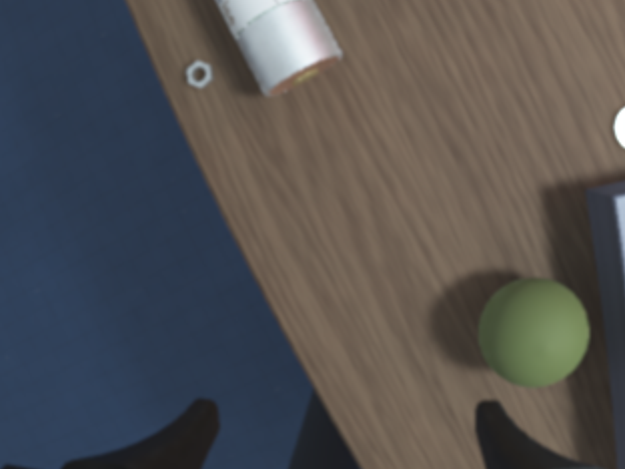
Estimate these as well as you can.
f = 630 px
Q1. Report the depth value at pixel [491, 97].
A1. Close to 239mm.

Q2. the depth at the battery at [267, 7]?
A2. I'd estimate 213mm.

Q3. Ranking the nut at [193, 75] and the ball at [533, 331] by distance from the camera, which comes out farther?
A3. The nut, it's more distant.

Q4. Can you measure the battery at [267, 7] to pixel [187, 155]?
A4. I'd say 896mm.

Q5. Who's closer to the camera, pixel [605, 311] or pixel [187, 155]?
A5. Pixel [605, 311] is the nearer one.

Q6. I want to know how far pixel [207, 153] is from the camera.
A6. Close to 256mm.

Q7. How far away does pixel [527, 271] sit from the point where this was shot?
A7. About 247mm from the camera.

